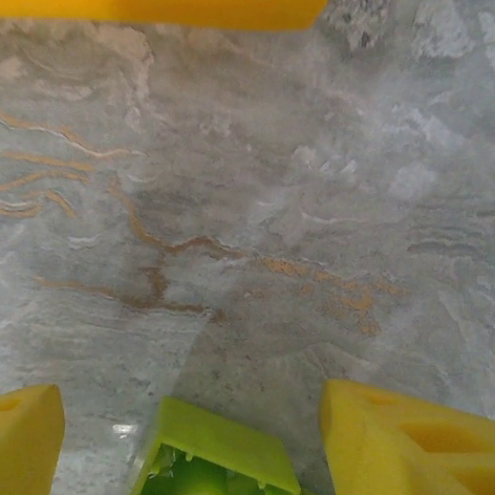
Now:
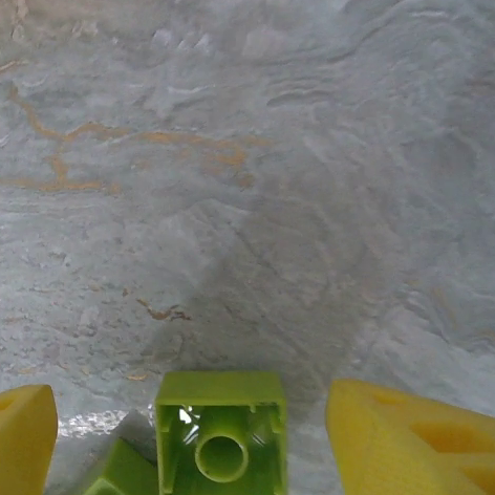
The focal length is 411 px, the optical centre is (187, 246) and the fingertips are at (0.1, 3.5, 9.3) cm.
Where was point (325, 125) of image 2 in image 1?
[464, 282]
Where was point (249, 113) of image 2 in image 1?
[385, 256]
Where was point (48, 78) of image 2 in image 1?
[161, 176]
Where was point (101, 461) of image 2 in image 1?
out of view
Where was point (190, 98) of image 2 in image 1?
[324, 228]
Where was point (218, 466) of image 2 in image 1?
out of view
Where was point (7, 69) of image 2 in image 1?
[112, 157]
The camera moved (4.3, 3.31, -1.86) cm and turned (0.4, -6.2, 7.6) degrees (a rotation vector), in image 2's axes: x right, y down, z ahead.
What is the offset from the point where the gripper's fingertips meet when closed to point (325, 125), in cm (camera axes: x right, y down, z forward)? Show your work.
Match in image 1: (464, 282)
Lens distortion: small
Corrected for the turn = (464, 282) rotated by (-0.4, 6.2, -7.6) degrees = (537, 245)
Parallax in x = 537 − 325 = 212 px
Pixels from centre = 537 − 187 = 350 px
Depth = (focal length × move right − pixels from centre × move ahead) / parallax = (411 × 4.3 − 350 × (-1.86)) / 212 = (1767.3 − (-651)) / 212 = 2418.3 / 212 = 11.4 cm
Right of the camera = (x − centre x) × depth / focal length = (325 − 187) × 11.4 / 411 = 3.8 cm
Down from the camera = (y − centre y) × depth / focal length = (125 − 246) × 11.4 / 411 = -3.4 cm
Offset = (right, down, depth) − fingertips = (3.8, -3.4, 11.4) − (0.1, 3.5, 9.3) = (3.7, -6.9, 2.1) cm
Between the fingers? no
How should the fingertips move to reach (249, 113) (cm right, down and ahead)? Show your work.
Match in image 1: (385, 256)
Lens distortion: small
Corrected for the turn = (385, 256) rotated by (-0.4, 6.2, -7.6) degrees = (443, 229)
Parallax in x = 443 − 249 = 194 px
Pixels from centre = 443 − 187 = 256 px
Depth = (focal length × move right − pixels from centre × move ahead) / parallax = (411 × 4.3 − 256 × (-1.86)) / 194 = (1767.3 − (-476.16)) / 194 = 2243.46 / 194 = 11.6 cm
Right of the camera = (x − centre x) × depth / focal length = (249 − 187) × 11.6 / 411 = 1.7 cm
Down from the camera = (y − centre y) × depth / focal length = (113 − 246) × 11.6 / 411 = -3.8 cm
Offset = (right, down, depth) − fingertips = (1.7, -3.8, 11.6) − (0.1, 3.5, 9.3) = (1.6, -7.3, 2.3) cm
Between the fingers? no
